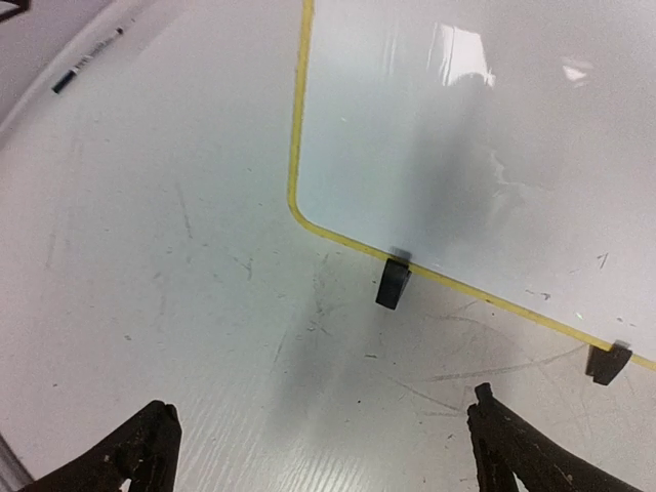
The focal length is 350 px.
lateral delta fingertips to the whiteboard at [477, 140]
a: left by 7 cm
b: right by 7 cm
b

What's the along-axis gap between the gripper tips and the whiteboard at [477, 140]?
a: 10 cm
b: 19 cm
a

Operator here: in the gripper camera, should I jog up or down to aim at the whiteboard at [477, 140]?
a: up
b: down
a

